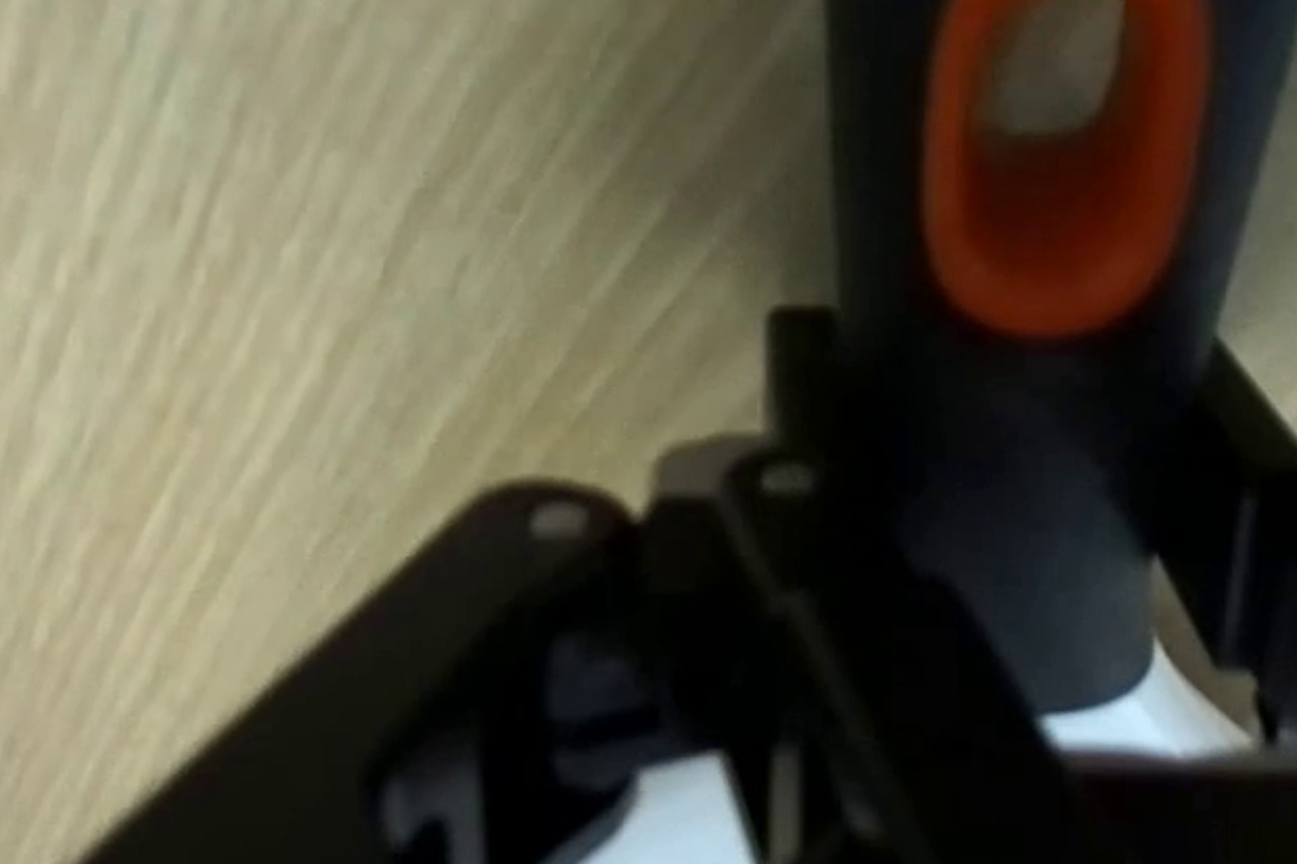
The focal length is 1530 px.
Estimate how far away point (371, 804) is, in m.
0.090
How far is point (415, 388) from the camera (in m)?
0.196
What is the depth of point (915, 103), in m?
0.120
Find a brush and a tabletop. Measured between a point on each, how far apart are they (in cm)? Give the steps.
Brush: at (1063, 247), depth ~ 12.9 cm
Tabletop: at (42, 153), depth ~ 17.4 cm
Gap in the image plane ~ 10.6 cm
Depth gap = 17.4 - 12.9 = 4.5 cm
Distance = sqrt(gap in the image plane**2 + depth gap**2) = sqrt(10.6**2 + 4.5**2) = 11.5 cm
